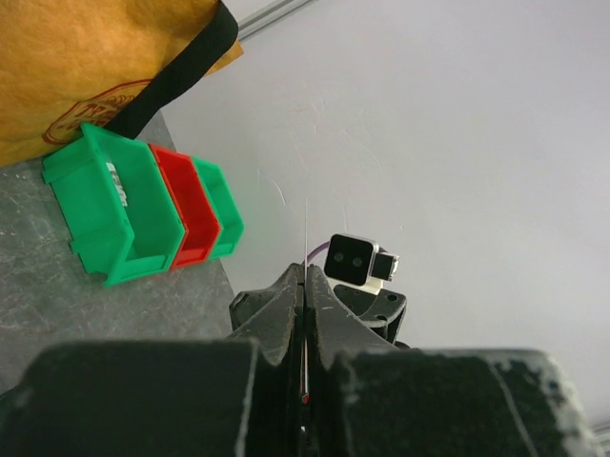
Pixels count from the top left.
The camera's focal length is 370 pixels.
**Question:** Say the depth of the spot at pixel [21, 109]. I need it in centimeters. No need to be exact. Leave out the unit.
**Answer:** 30

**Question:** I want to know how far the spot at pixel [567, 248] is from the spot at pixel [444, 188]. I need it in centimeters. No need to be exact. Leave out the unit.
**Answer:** 25

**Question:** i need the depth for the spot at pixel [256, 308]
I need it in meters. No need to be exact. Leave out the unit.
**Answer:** 0.22

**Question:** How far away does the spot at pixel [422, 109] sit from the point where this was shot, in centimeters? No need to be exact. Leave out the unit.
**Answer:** 75

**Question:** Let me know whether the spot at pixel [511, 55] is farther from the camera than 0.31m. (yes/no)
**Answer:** yes

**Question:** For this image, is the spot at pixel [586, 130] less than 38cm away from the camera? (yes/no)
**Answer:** no

